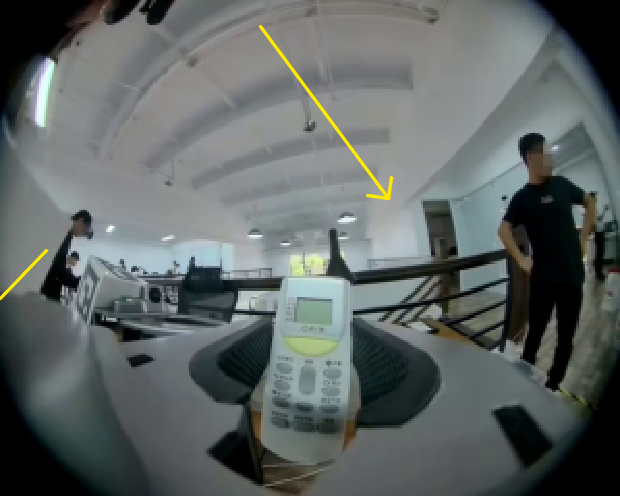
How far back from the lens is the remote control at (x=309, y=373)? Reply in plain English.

Close to 0.07 m.

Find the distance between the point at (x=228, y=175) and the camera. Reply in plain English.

That's 3.42 m.

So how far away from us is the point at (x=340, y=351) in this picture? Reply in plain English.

Approximately 0.08 m.

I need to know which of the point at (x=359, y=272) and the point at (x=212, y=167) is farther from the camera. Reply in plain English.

My answer is the point at (x=212, y=167).

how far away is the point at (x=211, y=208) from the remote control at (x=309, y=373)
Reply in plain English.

Just about 5.73 m.

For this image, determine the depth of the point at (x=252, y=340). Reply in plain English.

0.07 m from the camera.

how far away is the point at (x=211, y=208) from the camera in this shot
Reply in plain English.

Roughly 4.39 m from the viewpoint.

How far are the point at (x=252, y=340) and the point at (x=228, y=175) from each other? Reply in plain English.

About 4.49 m apart.

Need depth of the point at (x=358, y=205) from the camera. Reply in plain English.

It's roughly 5.18 m from the lens.

